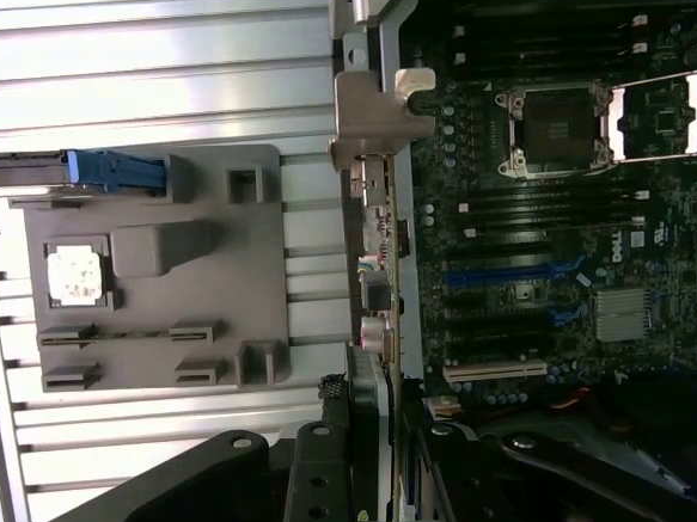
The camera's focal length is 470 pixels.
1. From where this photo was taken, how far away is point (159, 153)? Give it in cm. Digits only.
39.3
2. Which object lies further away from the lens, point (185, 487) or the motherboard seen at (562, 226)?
motherboard seen at (562, 226)
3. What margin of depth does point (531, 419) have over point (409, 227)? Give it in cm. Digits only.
15.0
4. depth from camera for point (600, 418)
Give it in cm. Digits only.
35.0
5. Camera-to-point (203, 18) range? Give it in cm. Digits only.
38.4
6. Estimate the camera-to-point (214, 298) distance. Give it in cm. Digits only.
40.9
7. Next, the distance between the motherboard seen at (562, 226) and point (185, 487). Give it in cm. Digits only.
38.0
